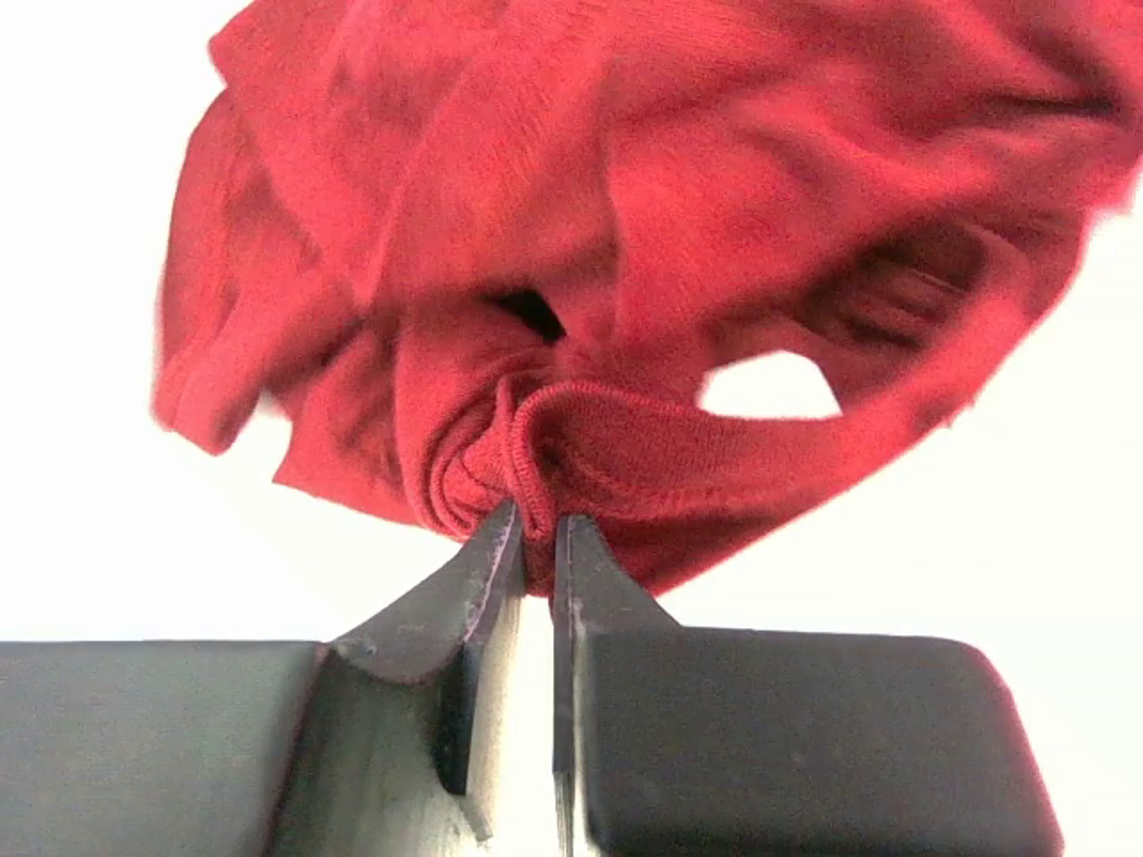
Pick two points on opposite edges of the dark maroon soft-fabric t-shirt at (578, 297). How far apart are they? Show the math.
Actual size ~ 25.2 cm
Edges: (161, 297), (1058, 297)
Size in the image = 1058 - 161 = 897 px
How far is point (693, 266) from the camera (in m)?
0.16
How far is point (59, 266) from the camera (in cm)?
21.1
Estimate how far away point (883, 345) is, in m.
0.18
